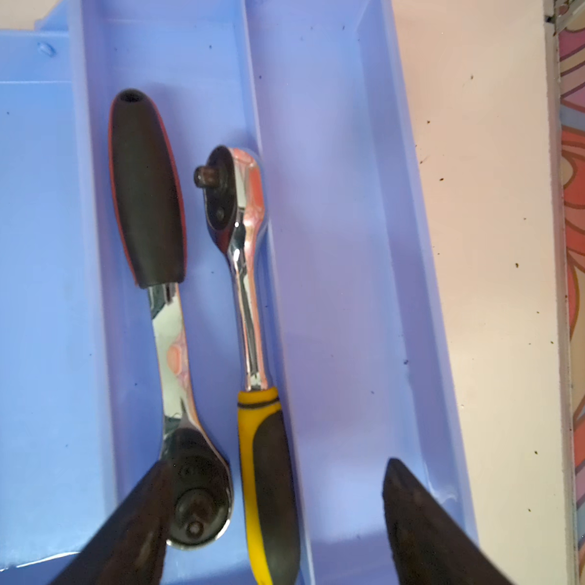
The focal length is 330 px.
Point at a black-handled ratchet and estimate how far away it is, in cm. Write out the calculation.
Position in the image: (147, 187)
Edges: (131, 89), (206, 543)
Size in the image = √((206 - 131)² + (543 - 89)²) = 460 px
Actual size ≈ 14.8 cm
Distance = focal length × actual size / size in the image = 330 × 14.8 / 460 = 10.6 cm
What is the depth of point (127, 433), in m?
0.11
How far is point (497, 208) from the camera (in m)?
0.28
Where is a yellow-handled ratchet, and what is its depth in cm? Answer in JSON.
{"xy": [258, 440], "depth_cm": 11.2}
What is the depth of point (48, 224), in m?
0.15
